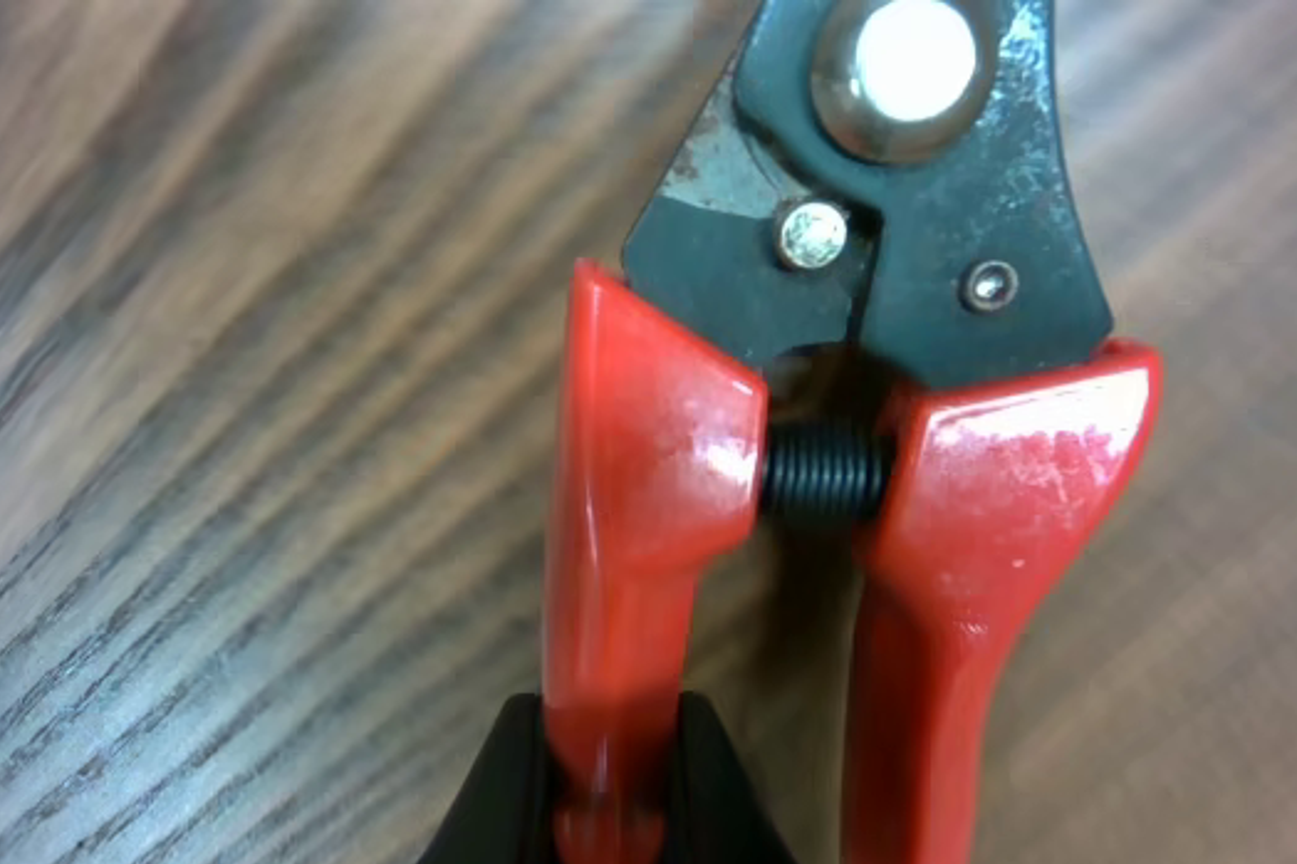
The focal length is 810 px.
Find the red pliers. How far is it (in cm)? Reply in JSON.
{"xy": [857, 224], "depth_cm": 7.0}
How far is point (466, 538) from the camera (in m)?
0.094
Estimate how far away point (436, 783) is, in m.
0.106
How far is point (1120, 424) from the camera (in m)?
0.071
